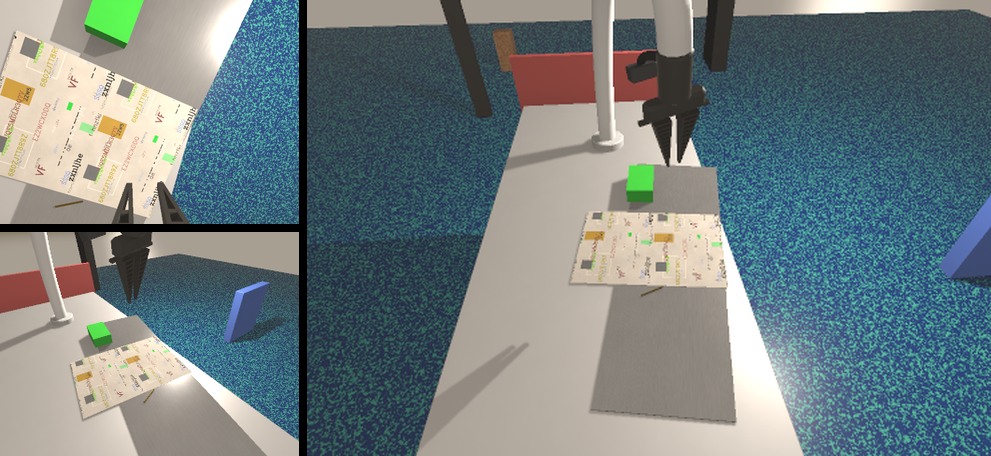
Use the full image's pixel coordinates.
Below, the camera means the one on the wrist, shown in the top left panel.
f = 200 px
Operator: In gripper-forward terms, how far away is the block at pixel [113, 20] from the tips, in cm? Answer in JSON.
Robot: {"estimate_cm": 18.5}
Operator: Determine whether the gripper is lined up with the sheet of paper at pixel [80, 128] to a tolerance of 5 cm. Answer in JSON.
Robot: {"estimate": false}
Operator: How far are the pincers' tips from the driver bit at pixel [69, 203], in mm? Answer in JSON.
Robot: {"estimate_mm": 233}
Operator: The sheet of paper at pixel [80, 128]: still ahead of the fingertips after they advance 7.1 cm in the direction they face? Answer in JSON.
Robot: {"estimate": true}
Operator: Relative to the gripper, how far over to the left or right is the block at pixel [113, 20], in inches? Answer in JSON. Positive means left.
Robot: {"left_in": 1.2}
